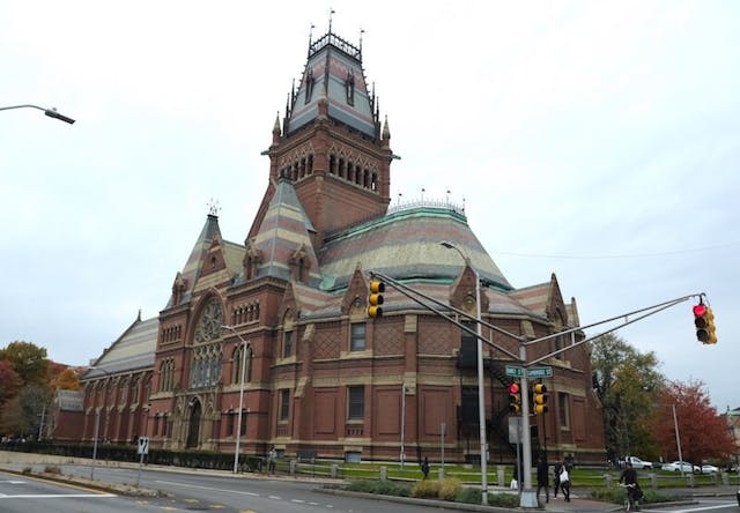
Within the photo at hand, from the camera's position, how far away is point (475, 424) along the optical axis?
4216 centimetres

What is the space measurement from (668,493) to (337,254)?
36284 millimetres

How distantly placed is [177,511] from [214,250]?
46307 millimetres

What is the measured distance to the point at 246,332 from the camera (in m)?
53.0

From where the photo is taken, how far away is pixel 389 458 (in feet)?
139

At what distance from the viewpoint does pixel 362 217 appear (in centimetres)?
6844

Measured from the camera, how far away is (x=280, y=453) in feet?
157

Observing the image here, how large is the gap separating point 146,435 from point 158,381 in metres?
6.75

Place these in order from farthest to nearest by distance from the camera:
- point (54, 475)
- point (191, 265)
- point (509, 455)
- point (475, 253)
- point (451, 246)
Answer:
1. point (191, 265)
2. point (475, 253)
3. point (509, 455)
4. point (54, 475)
5. point (451, 246)

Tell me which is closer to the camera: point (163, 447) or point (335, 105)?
point (163, 447)

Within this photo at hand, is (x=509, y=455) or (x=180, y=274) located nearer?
(x=509, y=455)

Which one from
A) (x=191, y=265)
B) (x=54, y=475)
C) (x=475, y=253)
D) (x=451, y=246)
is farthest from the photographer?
(x=191, y=265)

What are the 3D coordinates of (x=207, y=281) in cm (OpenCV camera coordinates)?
(-1604, 246, 6144)

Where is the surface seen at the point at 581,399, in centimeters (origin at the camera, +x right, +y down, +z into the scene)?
(1674, 1133, 4934)

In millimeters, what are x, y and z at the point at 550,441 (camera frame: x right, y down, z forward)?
(12881, 13211, 44281)

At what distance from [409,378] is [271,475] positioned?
439 inches

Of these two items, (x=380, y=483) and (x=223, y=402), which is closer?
(x=380, y=483)

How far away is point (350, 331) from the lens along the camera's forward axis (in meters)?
47.3

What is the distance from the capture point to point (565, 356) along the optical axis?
49.1 m

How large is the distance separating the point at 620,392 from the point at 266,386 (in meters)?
42.5

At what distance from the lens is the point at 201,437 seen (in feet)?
180

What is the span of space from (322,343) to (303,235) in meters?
13.7

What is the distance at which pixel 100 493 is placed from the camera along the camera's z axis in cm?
2225
